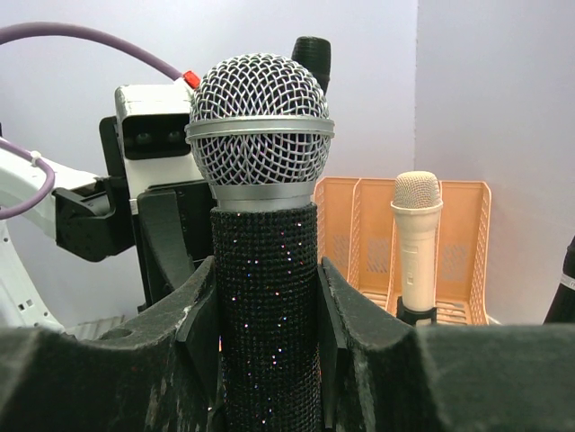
Q1. Give the depth of point (72,236) relative to the camera.
A1. Maybe 31.9 centimeters.

Q2. Locate the orange file tray and estimate the distance from the camera (centimetres).
A2. (454,244), 73.5 centimeters

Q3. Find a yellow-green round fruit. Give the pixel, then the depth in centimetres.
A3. I can't tell, because I don't see any yellow-green round fruit.

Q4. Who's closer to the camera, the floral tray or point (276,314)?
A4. There isn't a floral tray in this view.

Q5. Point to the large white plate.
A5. I can't tell, because I don't see any large white plate.

Q6. Estimate depth: point (282,139).
A6. Somewhere near 10.3 centimeters.

